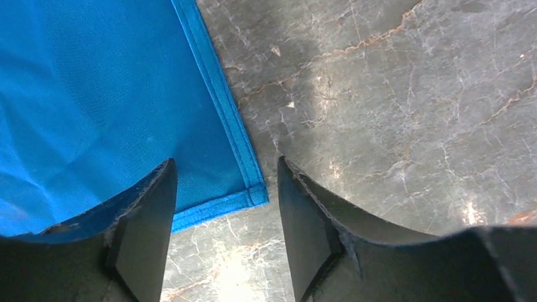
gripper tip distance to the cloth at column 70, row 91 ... 78 millimetres.
